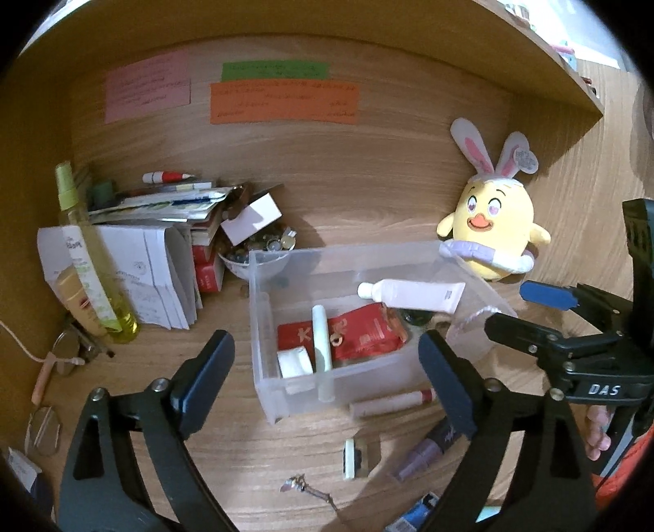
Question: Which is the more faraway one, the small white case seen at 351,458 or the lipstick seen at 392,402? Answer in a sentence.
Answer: Of the pair the small white case seen at 351,458 and the lipstick seen at 392,402, the one farther out is the lipstick.

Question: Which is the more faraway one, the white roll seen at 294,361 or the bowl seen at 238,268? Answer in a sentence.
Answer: Of the pair the white roll seen at 294,361 and the bowl seen at 238,268, the one farther out is the bowl.

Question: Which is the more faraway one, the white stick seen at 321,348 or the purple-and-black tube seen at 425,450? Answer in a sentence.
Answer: Of the pair the white stick seen at 321,348 and the purple-and-black tube seen at 425,450, the one farther out is the white stick.

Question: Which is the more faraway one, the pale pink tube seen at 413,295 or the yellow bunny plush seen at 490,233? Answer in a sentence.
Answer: Of the pair the pale pink tube seen at 413,295 and the yellow bunny plush seen at 490,233, the one farther out is the yellow bunny plush.

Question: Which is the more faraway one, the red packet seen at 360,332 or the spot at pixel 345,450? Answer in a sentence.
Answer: Of the pair the red packet seen at 360,332 and the spot at pixel 345,450, the one farther out is the red packet seen at 360,332.

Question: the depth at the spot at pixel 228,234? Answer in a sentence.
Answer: The estimated depth of the spot at pixel 228,234 from the camera is 11.6 in.

